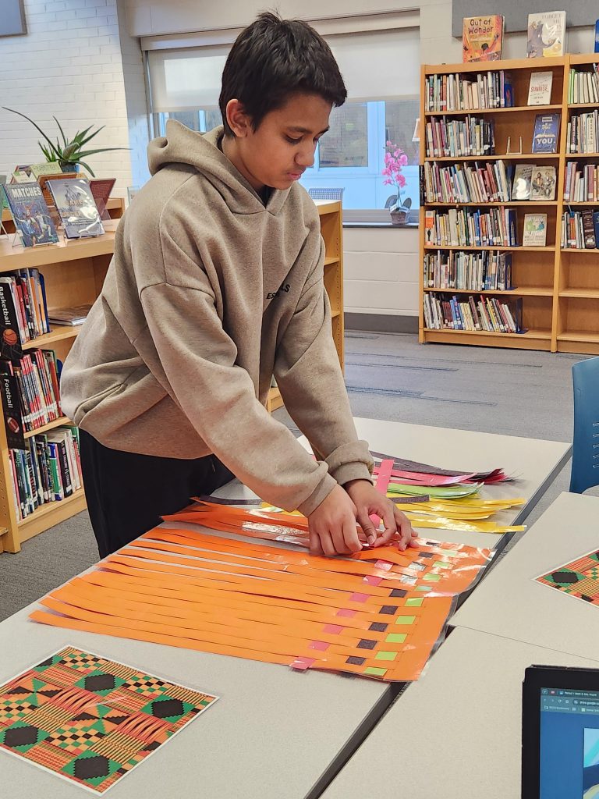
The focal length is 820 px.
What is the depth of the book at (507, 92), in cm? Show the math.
Opposite edges: (508, 74), (508, 107)
Physical span ≈ 22.5 cm
Span in pixels = 107 - 74 = 33 px
Distance = focal length · physical span / span in pixels = 820 · 22.5 / 33 = 559.1 cm
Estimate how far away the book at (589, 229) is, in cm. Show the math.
Opposite edges: (589, 209), (589, 249)
Physical span ≈ 26.8 cm
Span in pixels = 249 - 209 = 40 px
Distance = focal length · physical span / span in pixels = 820 · 26.8 / 40 = 549.4 cm
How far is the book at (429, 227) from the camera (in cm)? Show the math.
Opposite edges: (429, 210), (429, 245)
Physical span ≈ 25.9 cm
Span in pixels = 245 - 210 = 35 px
Distance = focal length · physical span / span in pixels = 820 · 25.9 / 35 = 606.8 cm
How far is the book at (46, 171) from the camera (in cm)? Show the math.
Opposite edges: (31, 172), (59, 166)
Physical span ≈ 12.6 cm
Span in pixels = √((59 - 31)² + (172 - 166)²) = 29 px
Distance = focal length · physical span / span in pixels = 820 · 12.6 / 29 = 356.3 cm
